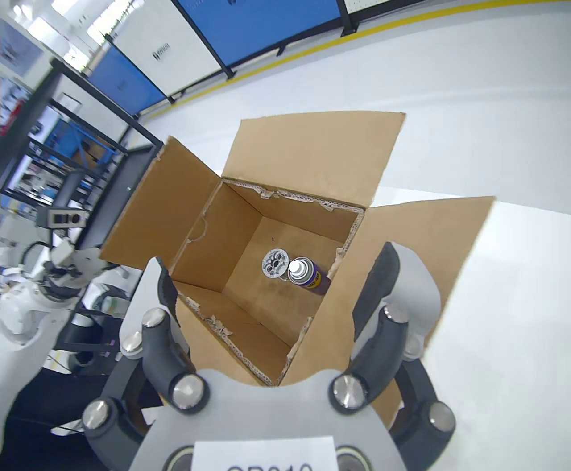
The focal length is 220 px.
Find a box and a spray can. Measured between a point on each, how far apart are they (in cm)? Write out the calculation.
Box: at (298, 183), depth ≈ 31.3 cm
Spray can: at (304, 274), depth ≈ 31.2 cm
Offset in the image plane ≈ 13.0 cm
Depth offset = 31.3 - 31.2 = 0.1 cm
Straight-line distance = sqrt(offset in the image plane^2 + depth offset^2) = sqrt(13.0^2 + 0.1^2) = 13.0 cm
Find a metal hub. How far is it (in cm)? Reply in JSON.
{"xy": [348, 388], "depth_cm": 5.6}
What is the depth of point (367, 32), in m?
1.708
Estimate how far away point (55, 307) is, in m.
0.344
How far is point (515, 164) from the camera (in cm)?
82.0
